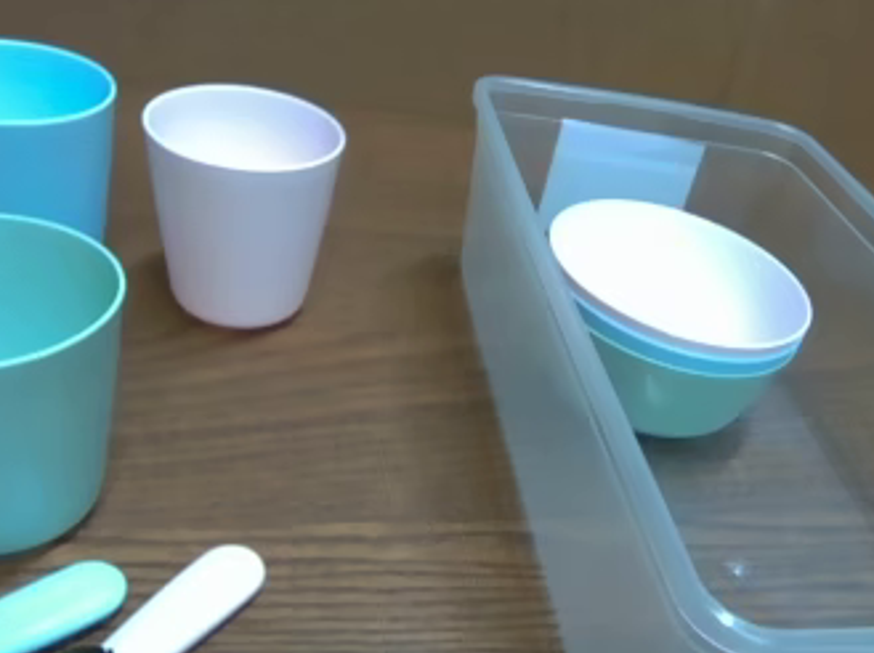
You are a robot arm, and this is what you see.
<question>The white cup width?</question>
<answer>Close to 2.5 inches.</answer>
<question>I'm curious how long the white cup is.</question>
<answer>About 4.0 inches, I think.</answer>
